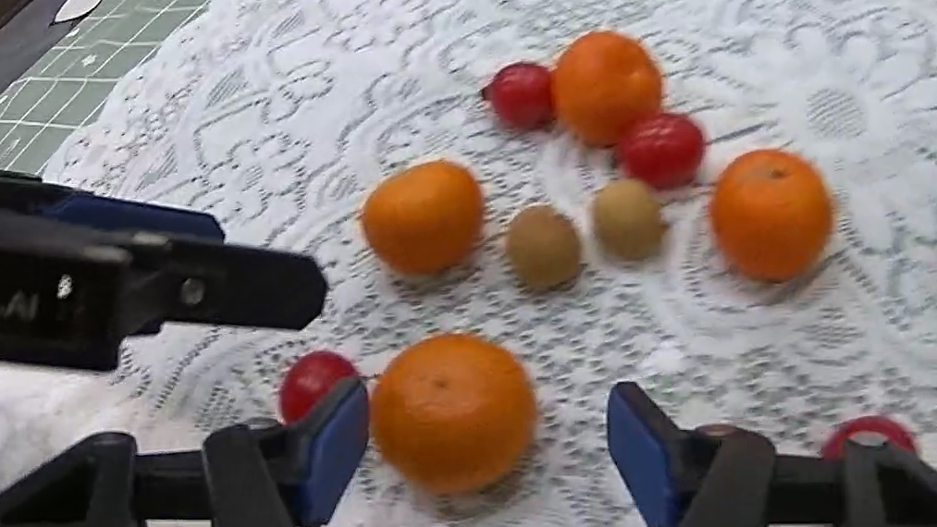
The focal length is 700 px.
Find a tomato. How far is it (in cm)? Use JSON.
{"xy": [660, 149], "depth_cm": 25.5}
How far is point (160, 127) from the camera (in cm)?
38.9
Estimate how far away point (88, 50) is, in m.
0.516
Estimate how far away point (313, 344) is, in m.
0.253
